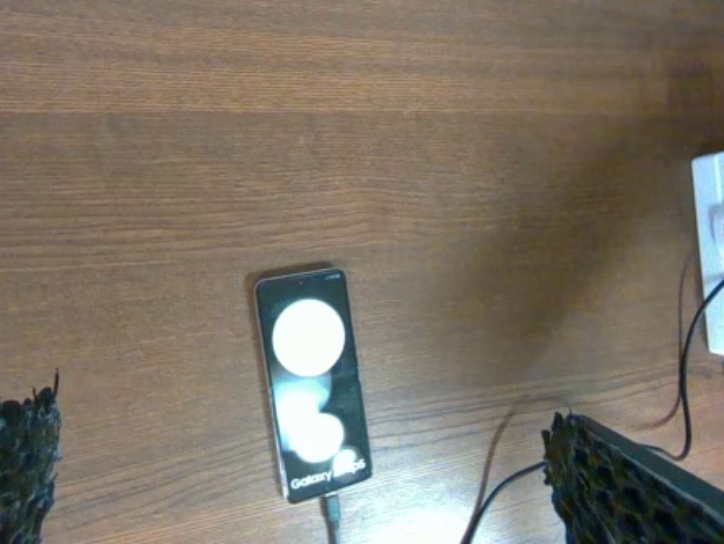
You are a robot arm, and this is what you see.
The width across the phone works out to 0.07 m.
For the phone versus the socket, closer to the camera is the phone.
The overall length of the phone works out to 0.16 m.
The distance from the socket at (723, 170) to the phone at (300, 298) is 0.46 m.
